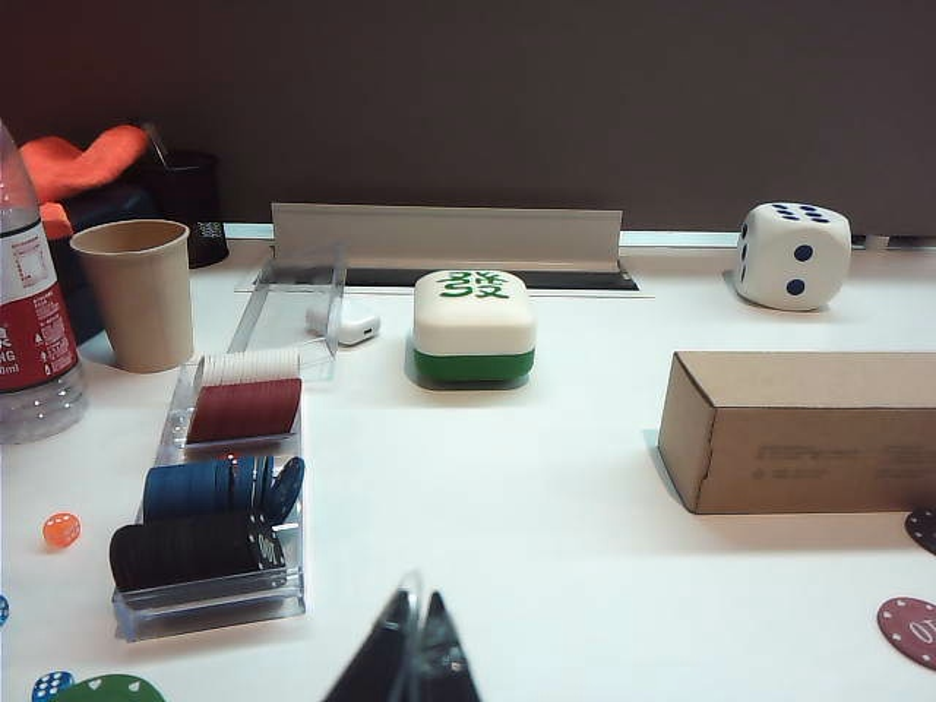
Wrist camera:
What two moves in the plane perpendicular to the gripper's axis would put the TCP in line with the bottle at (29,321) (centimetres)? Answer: The alignment correction needed for the bottle at (29,321) in the gripper's own frame is 24.7 cm to the left and 8.7 cm down.
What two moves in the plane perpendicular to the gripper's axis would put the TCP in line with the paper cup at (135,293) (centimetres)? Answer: It's 22.6 cm to the left and 10.3 cm down.
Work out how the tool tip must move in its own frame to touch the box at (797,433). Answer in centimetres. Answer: The fingertips will meet the box at (797,433) after a gripper-frame move of 16.9 cm to the right, 12.2 cm down and 21.5 cm forward.
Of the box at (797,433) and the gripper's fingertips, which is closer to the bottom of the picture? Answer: The gripper's fingertips are closer to the bottom edge than the box at (797,433).
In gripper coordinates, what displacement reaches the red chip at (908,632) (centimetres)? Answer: Using the gripper's own axes, the move from the fingertips to the red chip at (908,632) is 19.7 cm to the right, 17.0 cm down and 13.3 cm forward.
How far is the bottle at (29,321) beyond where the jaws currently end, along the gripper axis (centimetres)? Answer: The bottle at (29,321): 27.0 cm.
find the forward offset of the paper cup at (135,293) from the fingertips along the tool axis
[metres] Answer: Looks like 0.346 m.
